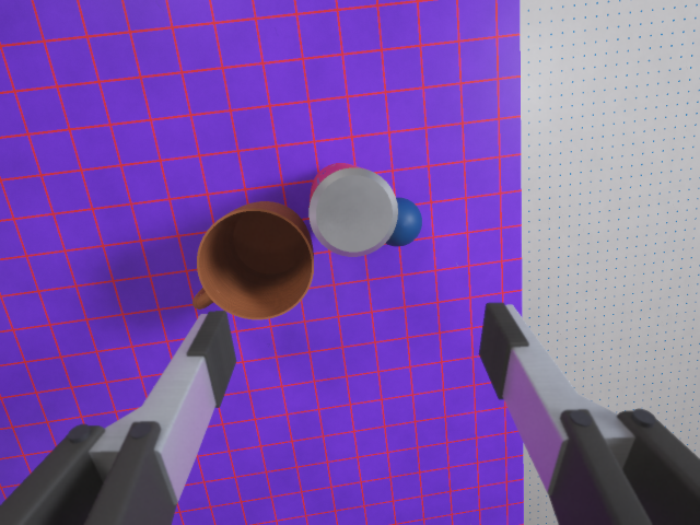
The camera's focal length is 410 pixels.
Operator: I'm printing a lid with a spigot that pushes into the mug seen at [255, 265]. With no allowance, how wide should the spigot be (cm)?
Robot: 8 cm
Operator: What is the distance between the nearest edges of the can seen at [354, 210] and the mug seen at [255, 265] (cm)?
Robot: 1 cm
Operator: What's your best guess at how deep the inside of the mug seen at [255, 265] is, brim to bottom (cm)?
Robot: 9 cm
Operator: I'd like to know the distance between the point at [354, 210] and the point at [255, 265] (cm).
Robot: 17 cm
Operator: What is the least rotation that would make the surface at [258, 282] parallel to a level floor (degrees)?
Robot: 83 deg
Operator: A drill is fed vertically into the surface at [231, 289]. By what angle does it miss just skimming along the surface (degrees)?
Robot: 2 deg
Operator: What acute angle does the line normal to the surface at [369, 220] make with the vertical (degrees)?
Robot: 0 deg
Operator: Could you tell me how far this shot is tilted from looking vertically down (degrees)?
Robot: 16 deg
